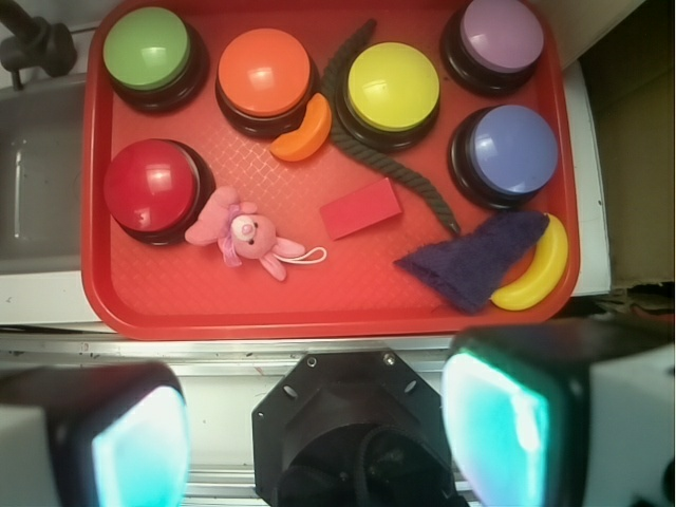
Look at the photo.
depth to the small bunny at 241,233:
9.9 in
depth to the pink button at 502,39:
10.5 in
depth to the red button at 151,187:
9.9 in
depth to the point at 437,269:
11.0 in
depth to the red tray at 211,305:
11.3 in
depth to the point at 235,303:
11.3 in
